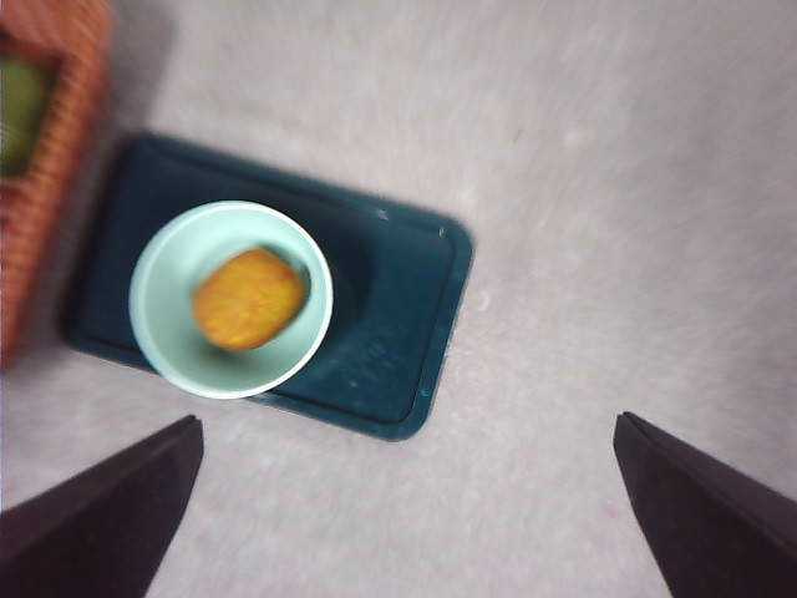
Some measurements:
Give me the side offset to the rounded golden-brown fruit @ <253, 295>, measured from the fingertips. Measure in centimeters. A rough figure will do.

Probably 10 cm to the left.

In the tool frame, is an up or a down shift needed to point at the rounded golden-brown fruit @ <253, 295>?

Move the gripper down.

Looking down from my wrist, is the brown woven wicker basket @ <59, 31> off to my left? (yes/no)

Yes.

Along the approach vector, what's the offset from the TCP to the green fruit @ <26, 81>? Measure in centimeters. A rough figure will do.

I'd say 28 cm.

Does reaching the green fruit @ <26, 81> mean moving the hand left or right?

Looks like left.

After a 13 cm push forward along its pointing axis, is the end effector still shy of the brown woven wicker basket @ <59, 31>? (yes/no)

Yes.

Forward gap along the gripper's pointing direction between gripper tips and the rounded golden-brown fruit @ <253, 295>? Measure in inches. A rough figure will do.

9 in more.

